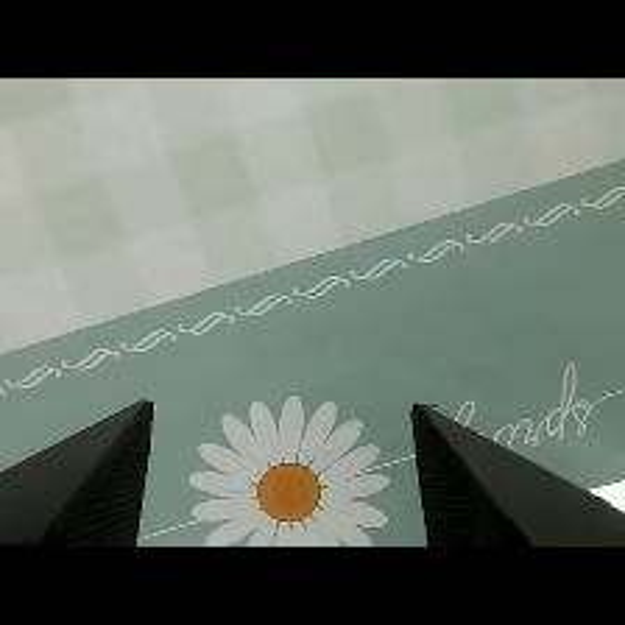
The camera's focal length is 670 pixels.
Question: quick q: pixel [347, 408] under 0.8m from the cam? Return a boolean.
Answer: true

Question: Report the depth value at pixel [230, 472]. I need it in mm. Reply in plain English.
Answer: From where the picture was taken, pixel [230, 472] is about 401mm away.

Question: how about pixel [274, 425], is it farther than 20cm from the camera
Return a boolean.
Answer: true

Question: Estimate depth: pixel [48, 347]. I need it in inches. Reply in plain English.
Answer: From the viewpoint of this photo, pixel [48, 347] is 15.0in away.

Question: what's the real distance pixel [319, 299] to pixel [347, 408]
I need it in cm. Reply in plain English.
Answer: The actual distance between pixel [319, 299] and pixel [347, 408] is close to 6.8cm.

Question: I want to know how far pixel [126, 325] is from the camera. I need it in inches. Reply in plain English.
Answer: Pixel [126, 325] is at a depth of 15.1in.

